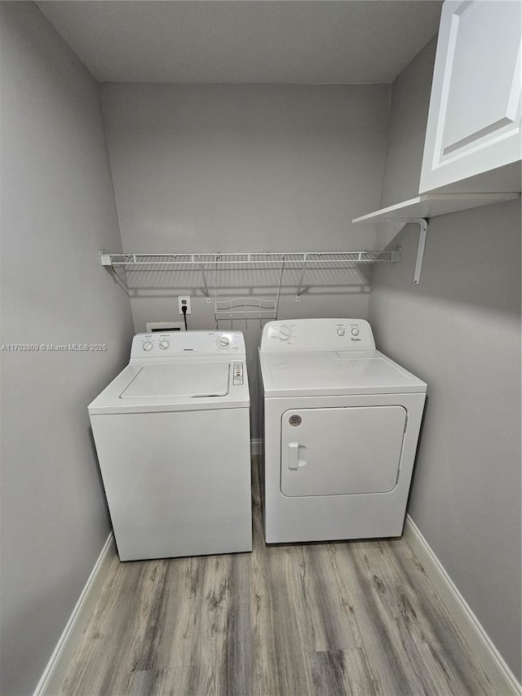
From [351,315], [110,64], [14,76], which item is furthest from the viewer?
[351,315]

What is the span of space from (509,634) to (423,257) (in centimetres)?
149

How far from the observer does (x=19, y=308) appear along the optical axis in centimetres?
103

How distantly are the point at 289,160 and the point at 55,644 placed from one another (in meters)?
2.52

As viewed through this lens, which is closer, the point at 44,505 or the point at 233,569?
the point at 44,505

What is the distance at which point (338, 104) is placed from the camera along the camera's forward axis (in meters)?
1.75

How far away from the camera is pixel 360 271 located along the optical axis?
2.08m

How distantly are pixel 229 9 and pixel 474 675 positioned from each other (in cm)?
269

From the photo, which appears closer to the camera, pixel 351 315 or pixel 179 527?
pixel 179 527

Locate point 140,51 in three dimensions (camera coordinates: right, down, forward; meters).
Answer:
(-0.56, -1.37, 1.42)

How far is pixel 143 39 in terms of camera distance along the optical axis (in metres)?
1.34

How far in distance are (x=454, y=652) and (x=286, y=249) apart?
6.87 feet

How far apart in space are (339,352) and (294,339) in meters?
0.29

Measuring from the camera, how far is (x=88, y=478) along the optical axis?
1419mm

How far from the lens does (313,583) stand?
1.48m

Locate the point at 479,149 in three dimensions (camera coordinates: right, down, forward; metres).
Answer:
(0.56, -0.51, 0.78)

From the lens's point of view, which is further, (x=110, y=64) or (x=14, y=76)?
(x=110, y=64)

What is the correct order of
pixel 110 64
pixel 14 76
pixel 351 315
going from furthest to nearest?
pixel 351 315, pixel 110 64, pixel 14 76

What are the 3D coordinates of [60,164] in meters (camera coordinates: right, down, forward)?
(-0.84, -0.77, 1.29)

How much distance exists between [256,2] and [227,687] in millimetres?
2552

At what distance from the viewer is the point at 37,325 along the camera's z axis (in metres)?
1.11

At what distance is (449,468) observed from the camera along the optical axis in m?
1.35

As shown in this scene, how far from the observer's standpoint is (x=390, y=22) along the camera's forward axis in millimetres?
1261
